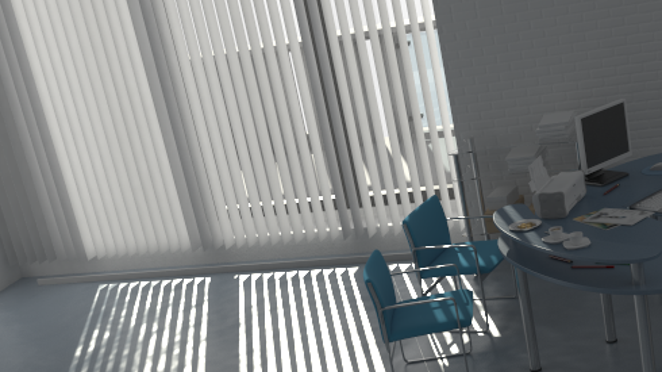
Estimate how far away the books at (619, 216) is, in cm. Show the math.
Edges: (577, 218), (649, 218)
Physical span ≈ 36.9 cm
Apparent span = 649 - 577 = 72 px
Focal length ≈ 1200 px
Depth = focal length × physical span / apparent span = 1200 × 36.9 / 72 = 615.0 cm
